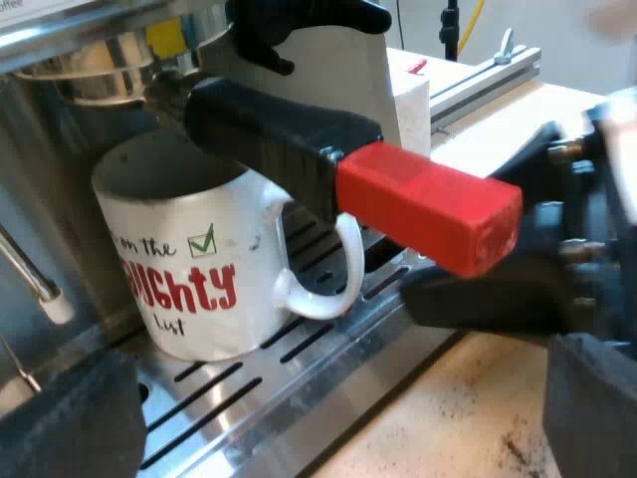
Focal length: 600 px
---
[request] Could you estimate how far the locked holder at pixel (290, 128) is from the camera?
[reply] about 0.176 m
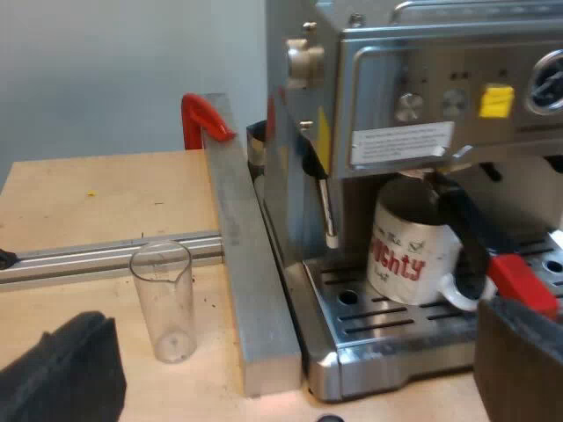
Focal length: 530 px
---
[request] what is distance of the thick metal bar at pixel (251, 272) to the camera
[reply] about 0.531 m
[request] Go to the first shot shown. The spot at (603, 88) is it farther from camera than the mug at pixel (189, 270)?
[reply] yes
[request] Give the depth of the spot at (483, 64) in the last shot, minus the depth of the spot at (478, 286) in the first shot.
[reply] 0.112 m
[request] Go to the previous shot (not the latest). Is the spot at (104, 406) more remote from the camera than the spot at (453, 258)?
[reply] no
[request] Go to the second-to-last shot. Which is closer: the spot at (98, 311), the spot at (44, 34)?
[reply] the spot at (44, 34)
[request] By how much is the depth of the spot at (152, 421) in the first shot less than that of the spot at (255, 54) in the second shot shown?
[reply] 1.008 m
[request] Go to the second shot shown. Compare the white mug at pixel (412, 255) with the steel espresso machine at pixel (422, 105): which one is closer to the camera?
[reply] the steel espresso machine
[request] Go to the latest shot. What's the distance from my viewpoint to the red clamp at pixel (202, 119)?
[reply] about 0.754 m
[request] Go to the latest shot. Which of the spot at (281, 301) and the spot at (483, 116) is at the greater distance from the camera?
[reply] the spot at (281, 301)
